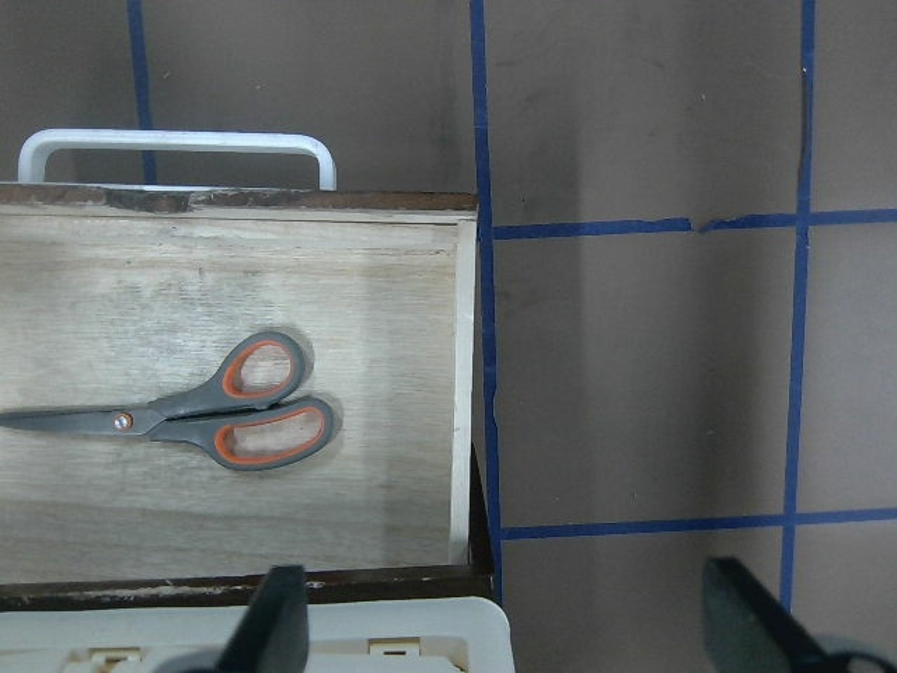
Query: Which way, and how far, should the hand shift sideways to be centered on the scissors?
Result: The TCP must translate sideways to align with the scissors, by 0.139 metres to the left.
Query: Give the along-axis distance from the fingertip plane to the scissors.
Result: The approach depth from the fingertips to the scissors is about 0.209 metres.
